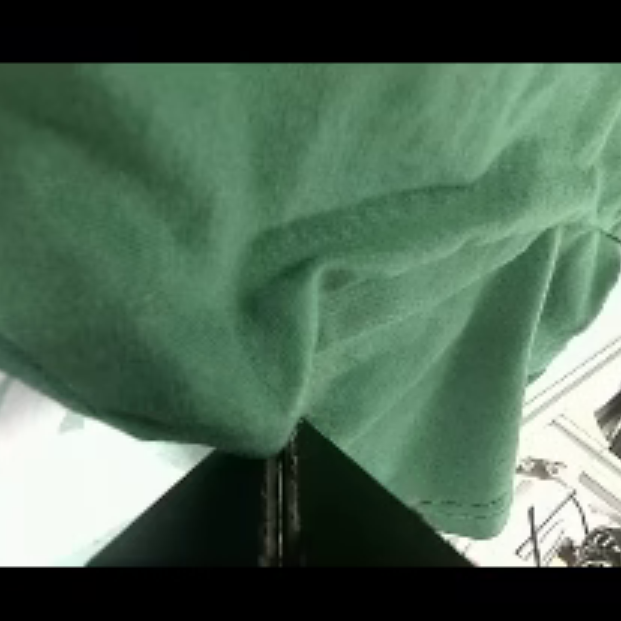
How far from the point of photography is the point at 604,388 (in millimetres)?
493

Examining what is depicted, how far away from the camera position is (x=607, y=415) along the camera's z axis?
0.58 meters

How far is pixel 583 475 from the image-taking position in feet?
1.21

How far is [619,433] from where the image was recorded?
23.09 inches
